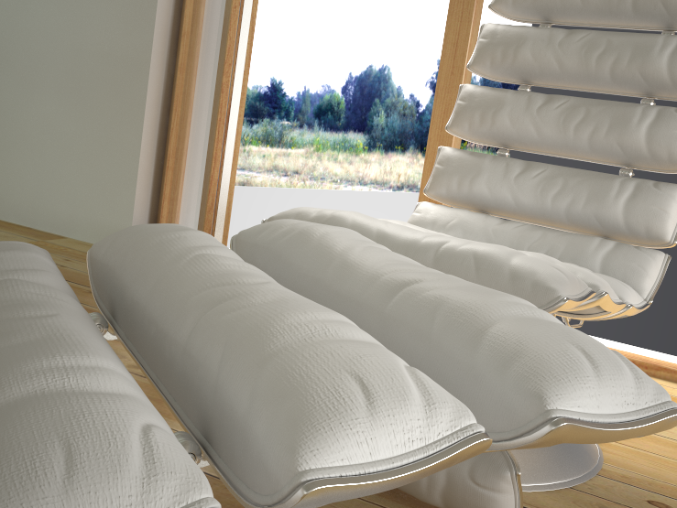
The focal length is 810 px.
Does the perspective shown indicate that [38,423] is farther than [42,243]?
No

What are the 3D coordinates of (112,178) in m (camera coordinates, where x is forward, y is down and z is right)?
(2.72, -0.25, -0.75)

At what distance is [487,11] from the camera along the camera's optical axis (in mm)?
2248

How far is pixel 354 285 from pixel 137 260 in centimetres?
20

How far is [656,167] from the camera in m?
1.61

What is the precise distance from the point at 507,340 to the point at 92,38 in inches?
97.4

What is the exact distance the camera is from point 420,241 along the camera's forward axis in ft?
4.14

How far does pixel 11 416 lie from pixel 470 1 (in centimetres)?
206

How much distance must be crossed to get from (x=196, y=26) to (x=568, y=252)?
4.59ft

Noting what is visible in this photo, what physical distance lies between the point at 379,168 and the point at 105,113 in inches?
834

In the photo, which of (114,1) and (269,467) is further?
(114,1)

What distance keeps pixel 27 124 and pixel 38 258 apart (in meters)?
2.35

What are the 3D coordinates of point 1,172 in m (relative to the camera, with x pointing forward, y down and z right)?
(2.95, -0.29, -1.21)

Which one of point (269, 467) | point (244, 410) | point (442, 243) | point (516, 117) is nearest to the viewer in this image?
point (269, 467)

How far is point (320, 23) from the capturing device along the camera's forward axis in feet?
67.6

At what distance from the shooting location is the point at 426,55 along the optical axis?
24187mm

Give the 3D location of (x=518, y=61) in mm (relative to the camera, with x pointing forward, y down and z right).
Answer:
(1783, -430, 403)

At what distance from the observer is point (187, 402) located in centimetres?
58

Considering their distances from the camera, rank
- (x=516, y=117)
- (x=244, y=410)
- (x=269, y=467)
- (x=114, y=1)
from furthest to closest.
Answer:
(x=114, y=1)
(x=516, y=117)
(x=244, y=410)
(x=269, y=467)

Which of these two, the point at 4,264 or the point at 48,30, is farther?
the point at 48,30

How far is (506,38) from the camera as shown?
1.81 metres

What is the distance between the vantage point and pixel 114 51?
2672 millimetres

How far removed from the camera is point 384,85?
75.6 feet
